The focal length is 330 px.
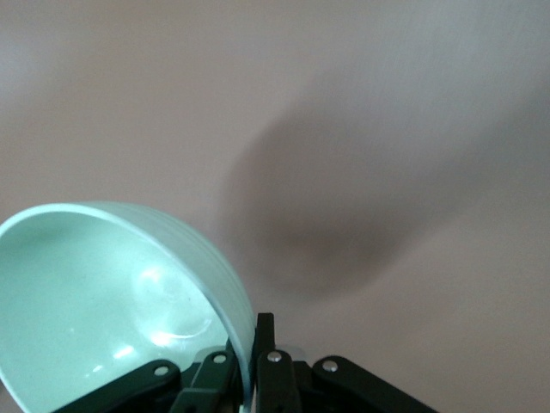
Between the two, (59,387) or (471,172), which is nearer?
(59,387)

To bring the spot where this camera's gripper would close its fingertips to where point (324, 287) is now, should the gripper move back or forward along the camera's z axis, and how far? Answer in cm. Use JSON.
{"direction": "forward", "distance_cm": 9.6}

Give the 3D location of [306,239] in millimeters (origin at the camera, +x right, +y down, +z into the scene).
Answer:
(23, 25, 258)

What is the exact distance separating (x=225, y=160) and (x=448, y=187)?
0.163 meters

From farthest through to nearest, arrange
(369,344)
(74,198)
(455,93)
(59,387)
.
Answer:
1. (74,198)
2. (369,344)
3. (455,93)
4. (59,387)

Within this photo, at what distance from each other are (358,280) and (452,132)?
123mm

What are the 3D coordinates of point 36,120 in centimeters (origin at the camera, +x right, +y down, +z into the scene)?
(-21.8, -7.9, 29.8)

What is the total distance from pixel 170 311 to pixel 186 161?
0.415 ft

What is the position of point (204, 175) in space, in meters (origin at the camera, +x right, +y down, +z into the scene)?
(-0.059, -0.026, 0.269)

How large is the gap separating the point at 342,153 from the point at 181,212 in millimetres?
140

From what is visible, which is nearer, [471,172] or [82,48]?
[471,172]

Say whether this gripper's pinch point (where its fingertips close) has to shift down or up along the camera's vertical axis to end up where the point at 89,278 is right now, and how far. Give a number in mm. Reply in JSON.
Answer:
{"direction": "up", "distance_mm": 23}

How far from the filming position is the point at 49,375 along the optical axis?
0.157 meters

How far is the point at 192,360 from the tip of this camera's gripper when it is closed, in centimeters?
5.1

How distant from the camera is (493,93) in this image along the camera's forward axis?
0.209m

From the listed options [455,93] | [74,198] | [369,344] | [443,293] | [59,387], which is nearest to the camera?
[59,387]

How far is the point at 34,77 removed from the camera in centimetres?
29.1

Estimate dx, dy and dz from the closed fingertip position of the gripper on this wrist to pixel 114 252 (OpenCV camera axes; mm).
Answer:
(-76, -36, 13)

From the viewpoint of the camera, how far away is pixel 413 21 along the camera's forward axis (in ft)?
0.700

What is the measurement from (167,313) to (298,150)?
142 mm

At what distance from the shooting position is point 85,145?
0.291 meters

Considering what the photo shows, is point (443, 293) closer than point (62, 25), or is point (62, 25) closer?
point (443, 293)

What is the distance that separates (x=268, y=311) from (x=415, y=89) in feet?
0.652

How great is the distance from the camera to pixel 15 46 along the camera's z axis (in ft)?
0.951

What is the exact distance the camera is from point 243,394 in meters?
0.123

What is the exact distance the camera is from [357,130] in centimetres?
23.4

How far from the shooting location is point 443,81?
0.215m
